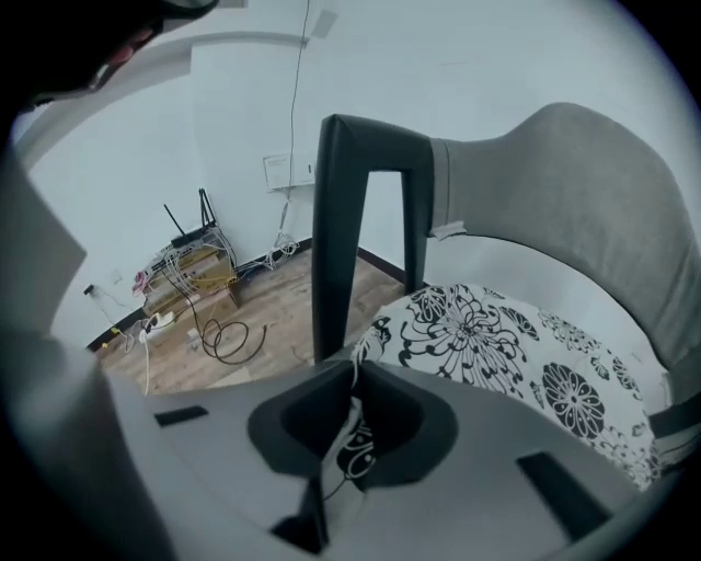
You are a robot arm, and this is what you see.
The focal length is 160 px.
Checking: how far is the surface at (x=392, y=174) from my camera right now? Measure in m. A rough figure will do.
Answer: 0.69 meters
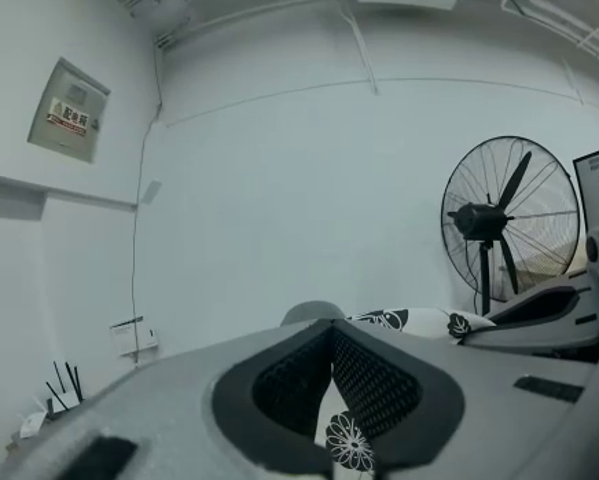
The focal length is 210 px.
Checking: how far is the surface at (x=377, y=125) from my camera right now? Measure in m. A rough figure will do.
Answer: 1.20 meters
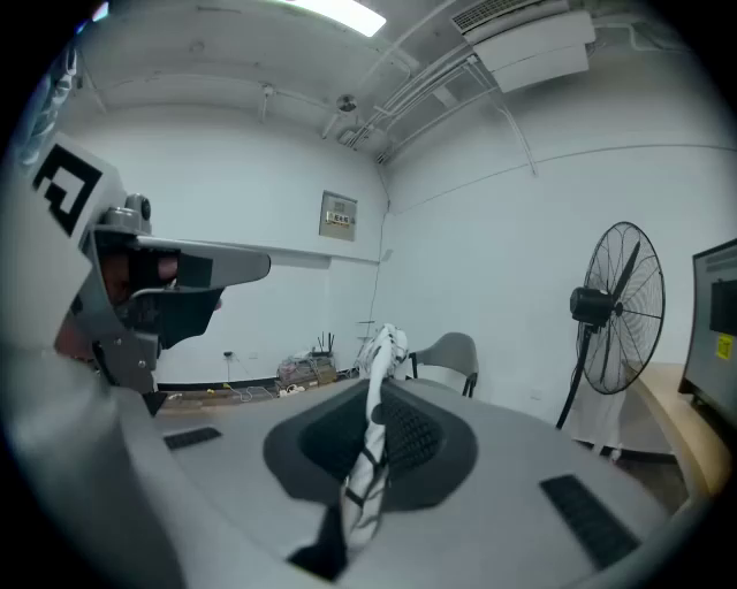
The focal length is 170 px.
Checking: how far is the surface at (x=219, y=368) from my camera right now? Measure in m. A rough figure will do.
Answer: 1.41 meters
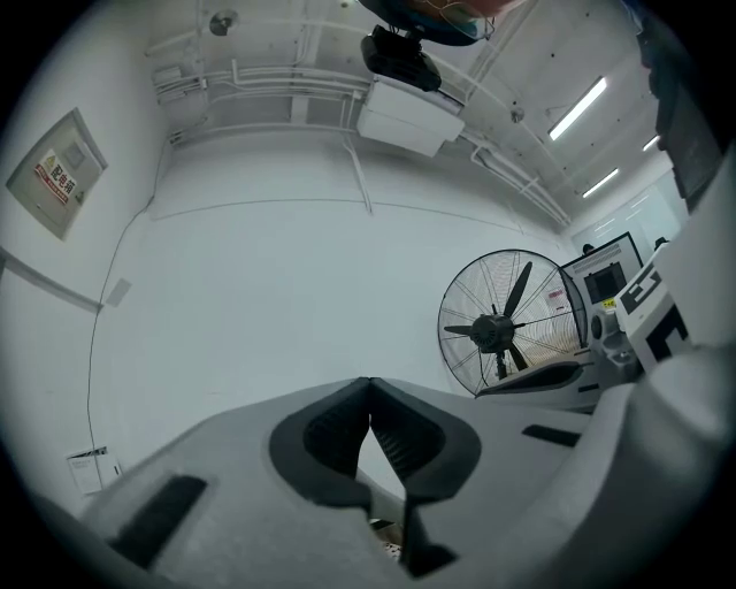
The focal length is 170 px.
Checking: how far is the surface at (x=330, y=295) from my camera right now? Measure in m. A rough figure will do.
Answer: 0.95 meters
